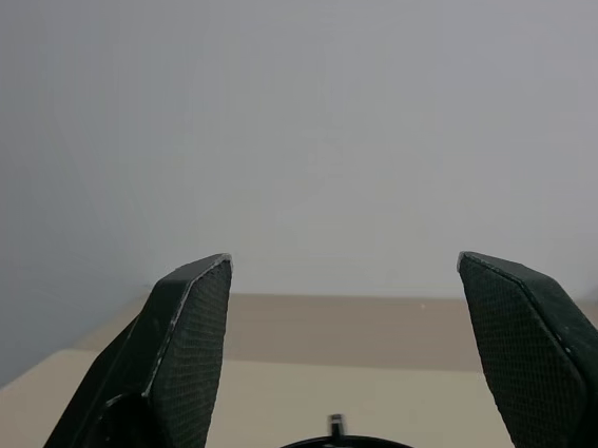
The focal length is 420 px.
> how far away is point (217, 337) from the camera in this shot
Approx. 0.09 m
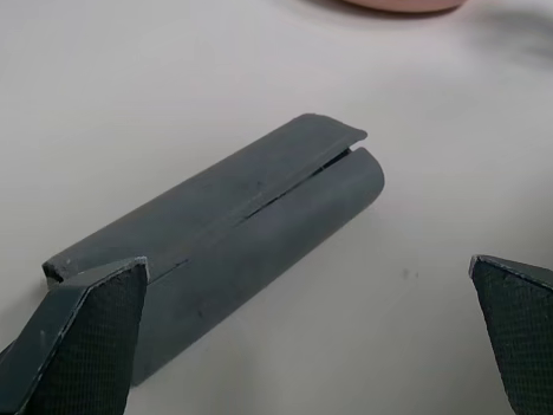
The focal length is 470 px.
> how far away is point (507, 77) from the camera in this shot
Approx. 0.35 m
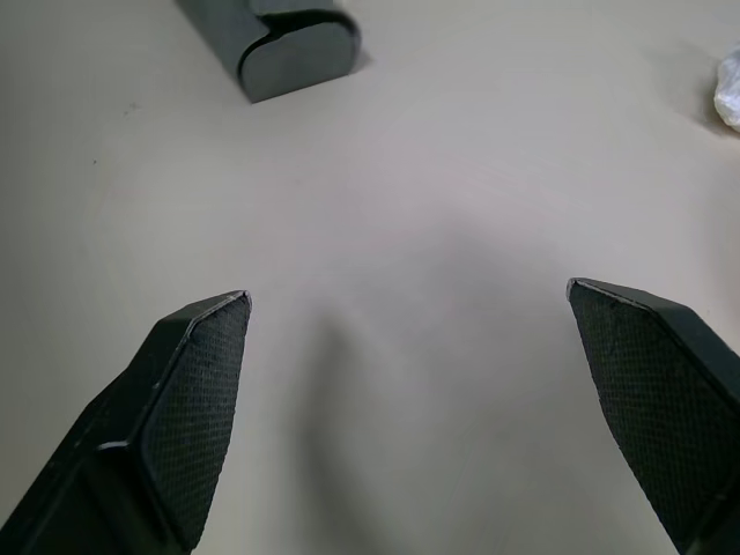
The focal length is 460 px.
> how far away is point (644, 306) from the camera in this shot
Approx. 0.07 m
